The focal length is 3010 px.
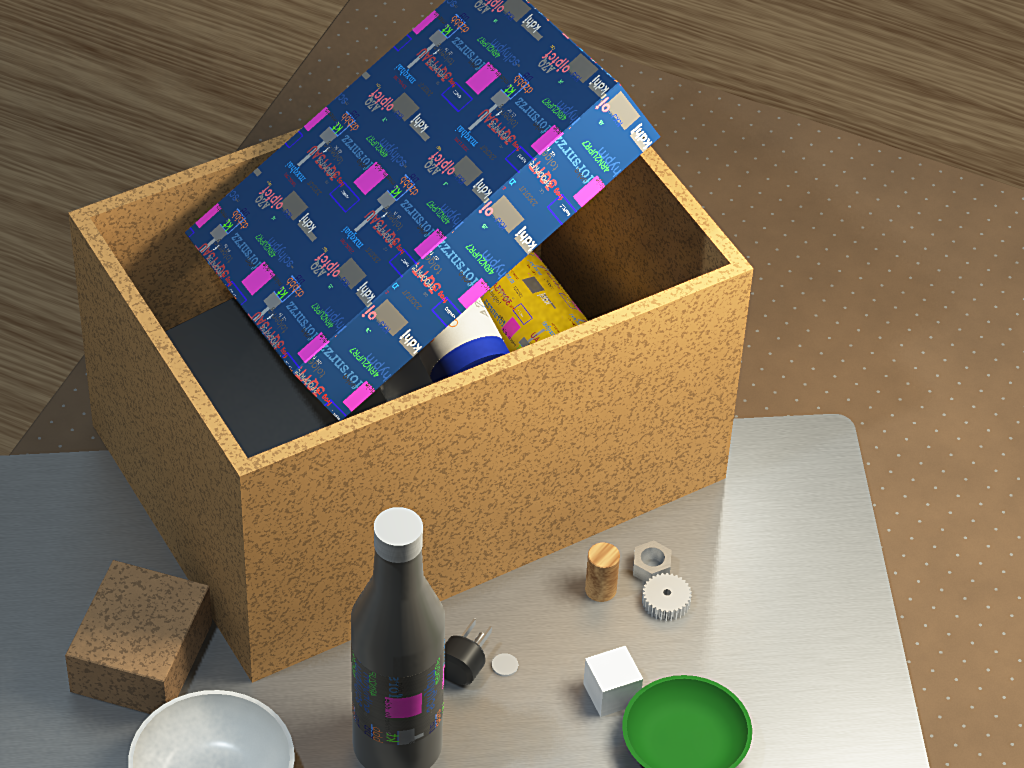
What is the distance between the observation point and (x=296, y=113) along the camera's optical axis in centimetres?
241.0

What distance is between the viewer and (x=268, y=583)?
6.461 ft

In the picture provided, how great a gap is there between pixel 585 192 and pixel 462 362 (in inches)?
6.48

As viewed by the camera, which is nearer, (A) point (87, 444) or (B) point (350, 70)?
(A) point (87, 444)

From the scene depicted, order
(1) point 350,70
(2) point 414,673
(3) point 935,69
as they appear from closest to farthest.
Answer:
(2) point 414,673, (1) point 350,70, (3) point 935,69

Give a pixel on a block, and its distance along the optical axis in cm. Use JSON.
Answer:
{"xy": [611, 680], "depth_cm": 201.4}

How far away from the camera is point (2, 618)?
2.07m

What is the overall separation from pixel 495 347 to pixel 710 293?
5.90 inches

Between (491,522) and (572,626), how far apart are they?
0.312 ft

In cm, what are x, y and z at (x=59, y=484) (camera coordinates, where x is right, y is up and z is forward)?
(-32.3, -7.2, 214.8)

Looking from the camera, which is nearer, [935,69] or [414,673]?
[414,673]

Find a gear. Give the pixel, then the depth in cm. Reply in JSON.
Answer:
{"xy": [666, 597], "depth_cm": 208.4}

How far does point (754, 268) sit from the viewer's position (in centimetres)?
231.3

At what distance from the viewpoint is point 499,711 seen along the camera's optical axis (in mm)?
2030

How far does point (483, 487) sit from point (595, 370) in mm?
112

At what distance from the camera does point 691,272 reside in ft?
6.79

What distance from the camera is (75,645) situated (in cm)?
200.2

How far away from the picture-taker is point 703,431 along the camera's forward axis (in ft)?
6.93

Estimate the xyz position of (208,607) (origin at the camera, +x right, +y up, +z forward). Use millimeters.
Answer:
(-207, -152, 2051)
